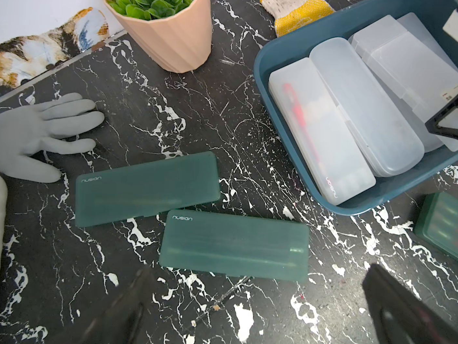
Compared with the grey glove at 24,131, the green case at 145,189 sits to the right in the photo.
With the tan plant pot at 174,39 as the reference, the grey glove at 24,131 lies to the left in the picture.
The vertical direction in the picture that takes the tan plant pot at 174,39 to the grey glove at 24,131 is down.
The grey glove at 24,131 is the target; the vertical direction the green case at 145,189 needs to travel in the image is up.
